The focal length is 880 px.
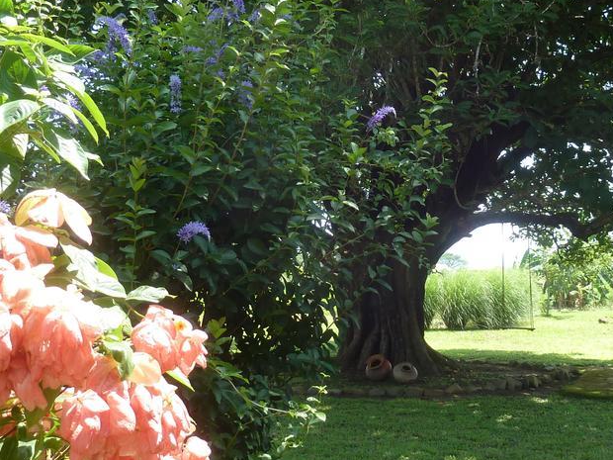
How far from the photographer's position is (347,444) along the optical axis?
751 centimetres

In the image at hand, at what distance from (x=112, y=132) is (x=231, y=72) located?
1.79 feet

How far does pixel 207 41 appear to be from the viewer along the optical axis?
3720 millimetres

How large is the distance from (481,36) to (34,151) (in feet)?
16.1

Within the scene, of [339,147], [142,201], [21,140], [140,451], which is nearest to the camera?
[140,451]

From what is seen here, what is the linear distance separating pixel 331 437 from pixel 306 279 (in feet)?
13.6

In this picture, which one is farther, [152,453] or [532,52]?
[532,52]

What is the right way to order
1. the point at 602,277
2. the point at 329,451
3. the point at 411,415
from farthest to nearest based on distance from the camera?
the point at 602,277, the point at 411,415, the point at 329,451

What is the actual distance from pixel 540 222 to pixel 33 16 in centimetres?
869

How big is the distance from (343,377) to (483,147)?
11.3 ft

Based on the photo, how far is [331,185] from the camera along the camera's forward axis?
4503 millimetres

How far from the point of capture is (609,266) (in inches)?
1037

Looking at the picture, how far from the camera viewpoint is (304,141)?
3730 millimetres

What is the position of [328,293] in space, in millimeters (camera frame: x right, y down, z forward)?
(108, 298, 4147)

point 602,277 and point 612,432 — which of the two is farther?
point 602,277

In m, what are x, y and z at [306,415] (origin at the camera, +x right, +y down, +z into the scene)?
(0.01, 0.83, 3.95)

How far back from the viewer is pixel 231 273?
3.85m

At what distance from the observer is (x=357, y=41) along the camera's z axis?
23.2 feet

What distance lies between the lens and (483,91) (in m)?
8.58

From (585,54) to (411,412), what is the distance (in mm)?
4195

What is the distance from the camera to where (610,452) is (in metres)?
6.94

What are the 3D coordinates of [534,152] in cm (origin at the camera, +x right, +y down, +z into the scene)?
(268, -91, 1012)
